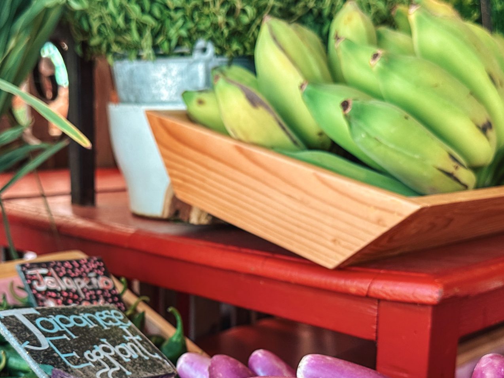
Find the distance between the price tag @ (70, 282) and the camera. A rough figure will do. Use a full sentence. The price tag @ (70, 282) sits 915 millimeters from the camera.
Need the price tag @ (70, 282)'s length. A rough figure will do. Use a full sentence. A ruler laid along the price tag @ (70, 282) would read about 93 millimeters.
